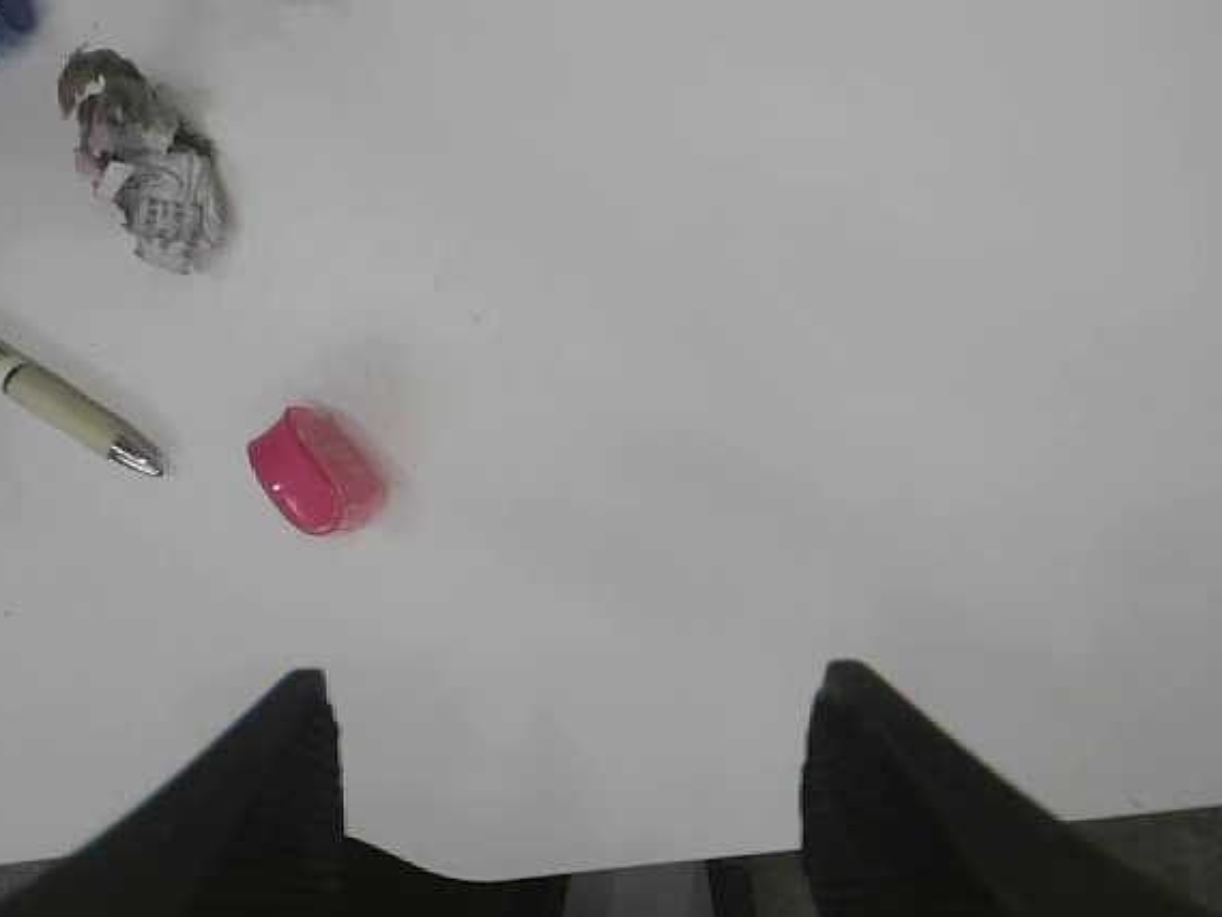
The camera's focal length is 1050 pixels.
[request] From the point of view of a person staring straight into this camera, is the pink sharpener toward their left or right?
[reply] Right
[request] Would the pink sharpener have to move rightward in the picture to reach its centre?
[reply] Yes
